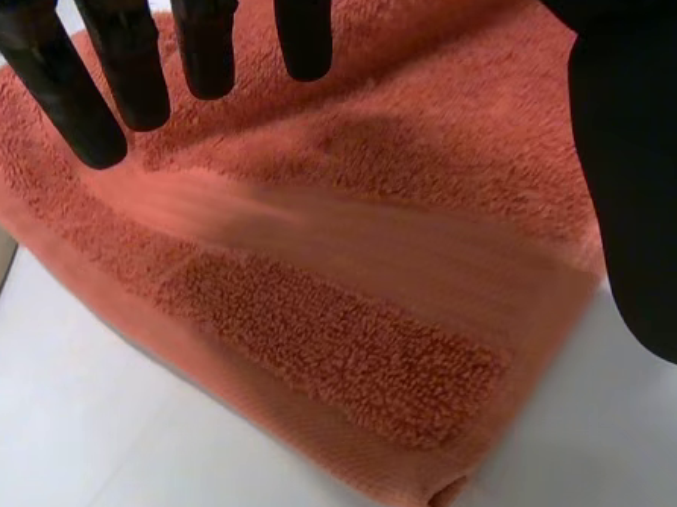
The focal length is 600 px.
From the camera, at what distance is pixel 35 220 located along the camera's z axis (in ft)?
0.767

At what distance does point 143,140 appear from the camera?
24.1 centimetres

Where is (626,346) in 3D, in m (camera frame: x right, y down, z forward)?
(0.063, 0.021, 0.131)

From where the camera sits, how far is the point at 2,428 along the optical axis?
0.214 meters

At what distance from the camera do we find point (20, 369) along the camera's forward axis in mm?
229

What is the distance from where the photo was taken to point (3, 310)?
256 millimetres

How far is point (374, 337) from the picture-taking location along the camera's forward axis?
0.506 ft

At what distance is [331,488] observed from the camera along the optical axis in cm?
14.1

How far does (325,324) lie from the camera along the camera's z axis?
0.161m

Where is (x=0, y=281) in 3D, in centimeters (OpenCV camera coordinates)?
(-15.6, 1.3, 27.0)

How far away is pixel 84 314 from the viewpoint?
22.9 centimetres
